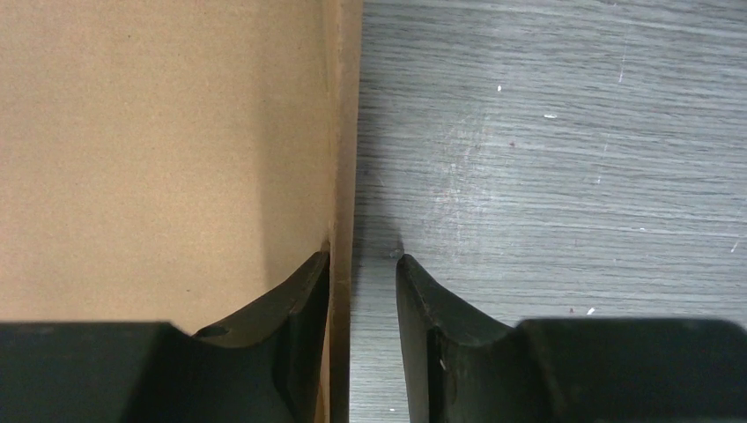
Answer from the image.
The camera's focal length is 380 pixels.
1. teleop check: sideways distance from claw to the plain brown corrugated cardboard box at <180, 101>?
6.1 centimeters to the left or so.
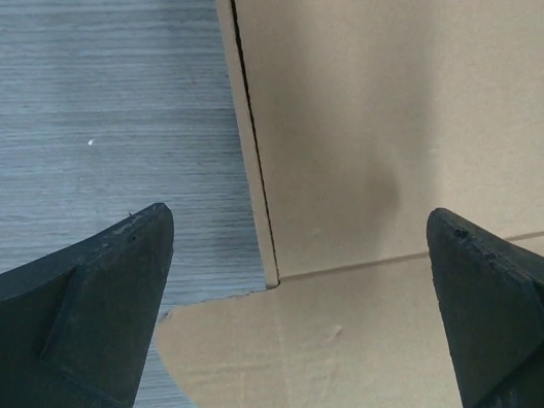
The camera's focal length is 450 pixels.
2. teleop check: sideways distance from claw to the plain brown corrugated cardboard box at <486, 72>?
6.8 centimeters to the right or so.
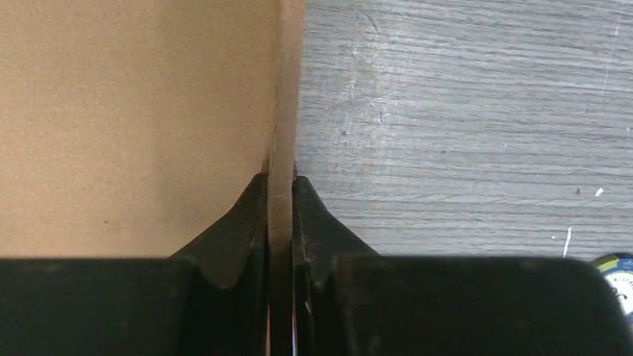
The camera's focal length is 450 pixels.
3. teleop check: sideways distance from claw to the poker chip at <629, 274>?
14.5 centimeters to the right or so.
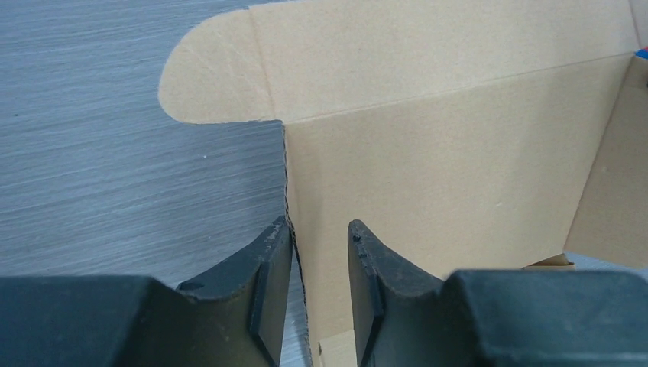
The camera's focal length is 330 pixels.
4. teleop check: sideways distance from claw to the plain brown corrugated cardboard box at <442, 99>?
7.3 centimeters to the right or so.
